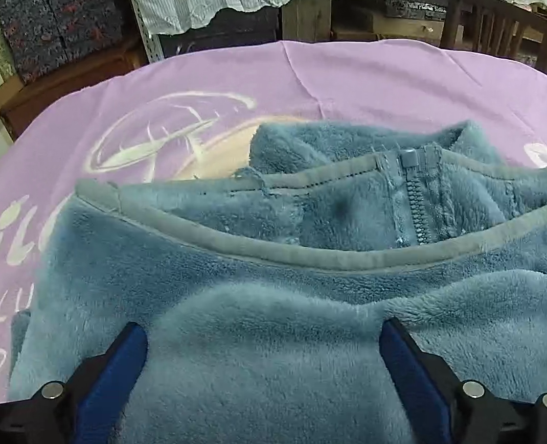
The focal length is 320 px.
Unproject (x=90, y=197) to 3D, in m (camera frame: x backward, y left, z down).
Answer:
(-0.101, 0.067, -0.010)

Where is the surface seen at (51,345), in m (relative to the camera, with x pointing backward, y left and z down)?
(-0.086, 0.080, 0.044)

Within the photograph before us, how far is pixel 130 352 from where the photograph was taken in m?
0.09

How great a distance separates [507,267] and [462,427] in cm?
7.8

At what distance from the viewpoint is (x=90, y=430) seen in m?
0.06

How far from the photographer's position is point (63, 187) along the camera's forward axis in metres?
0.23

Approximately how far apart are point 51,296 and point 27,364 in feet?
0.09

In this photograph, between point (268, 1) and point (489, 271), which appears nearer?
point (489, 271)

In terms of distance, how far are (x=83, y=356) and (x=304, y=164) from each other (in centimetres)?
11.7

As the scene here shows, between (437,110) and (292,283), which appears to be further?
(437,110)

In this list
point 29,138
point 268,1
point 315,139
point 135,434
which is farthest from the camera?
point 268,1

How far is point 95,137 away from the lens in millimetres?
284

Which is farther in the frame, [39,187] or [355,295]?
[39,187]

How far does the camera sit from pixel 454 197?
4.90 inches

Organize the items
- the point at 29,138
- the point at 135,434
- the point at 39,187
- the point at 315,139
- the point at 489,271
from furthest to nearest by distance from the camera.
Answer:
the point at 29,138 > the point at 39,187 > the point at 315,139 > the point at 489,271 > the point at 135,434

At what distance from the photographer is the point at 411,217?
0.411 feet

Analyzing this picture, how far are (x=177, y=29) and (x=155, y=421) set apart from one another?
947 millimetres

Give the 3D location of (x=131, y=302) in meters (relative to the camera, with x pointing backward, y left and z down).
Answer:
(-0.103, 0.051, 0.029)

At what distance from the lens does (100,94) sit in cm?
36.2

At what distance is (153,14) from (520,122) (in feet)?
2.93

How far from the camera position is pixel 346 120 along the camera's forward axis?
0.804 feet

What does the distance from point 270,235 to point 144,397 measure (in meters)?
0.07

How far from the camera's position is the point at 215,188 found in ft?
0.40
